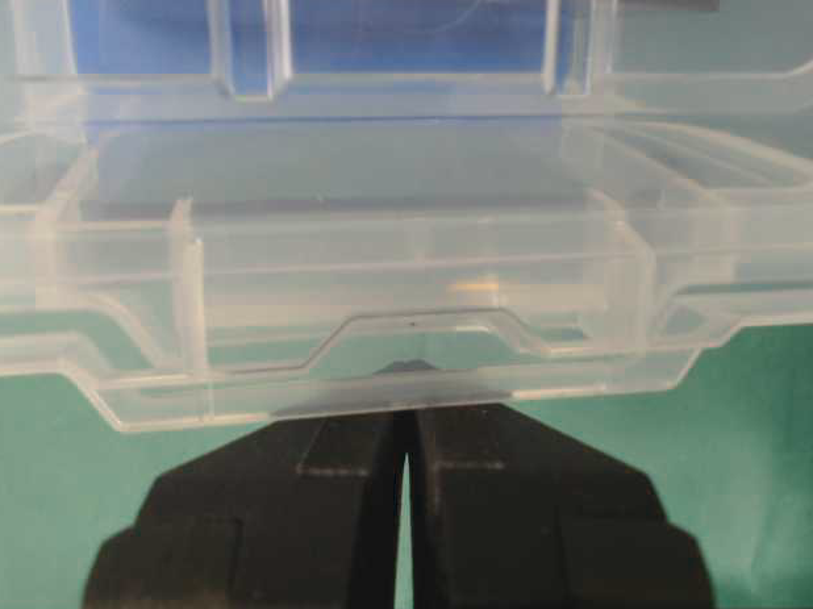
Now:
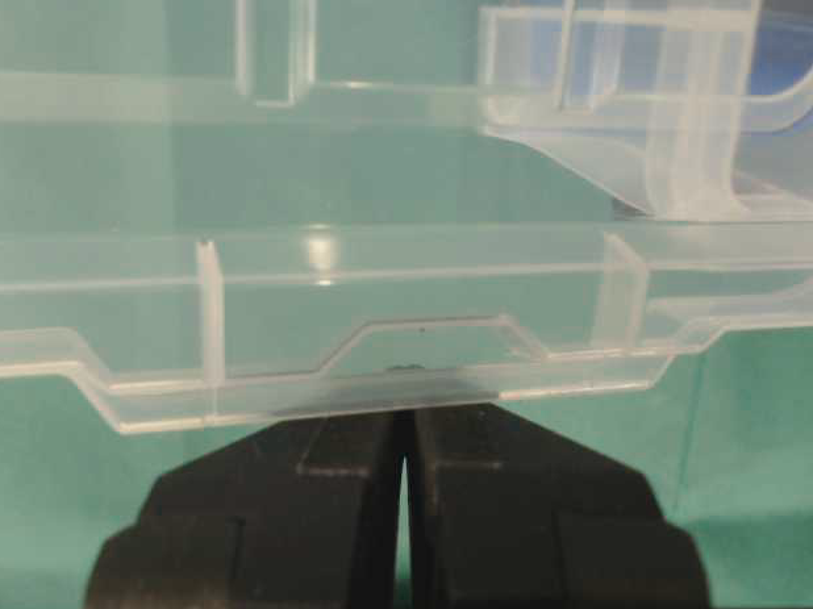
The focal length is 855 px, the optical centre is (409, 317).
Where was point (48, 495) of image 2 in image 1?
out of view
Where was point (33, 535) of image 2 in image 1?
out of view
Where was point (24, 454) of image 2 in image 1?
out of view
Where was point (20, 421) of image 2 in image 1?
out of view
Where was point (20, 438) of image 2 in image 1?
out of view
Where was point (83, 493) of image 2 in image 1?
out of view
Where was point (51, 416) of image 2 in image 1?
out of view
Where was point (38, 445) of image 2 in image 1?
out of view
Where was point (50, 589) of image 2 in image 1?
out of view
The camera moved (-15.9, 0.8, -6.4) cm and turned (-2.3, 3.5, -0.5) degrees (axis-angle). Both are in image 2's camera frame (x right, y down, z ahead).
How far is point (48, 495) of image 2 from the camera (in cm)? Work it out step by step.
Same point in image 1: out of view, so can't triangulate
Estimated depth ≈ 36.8 cm
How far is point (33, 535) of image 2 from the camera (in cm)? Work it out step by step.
Same point in image 1: out of view, so can't triangulate
Estimated depth ≈ 37.3 cm
